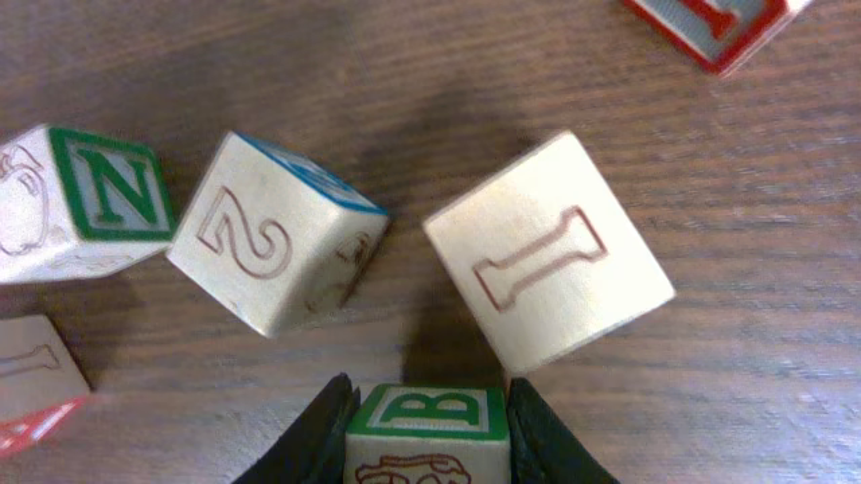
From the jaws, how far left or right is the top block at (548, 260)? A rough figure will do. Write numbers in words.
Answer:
Two centimetres right
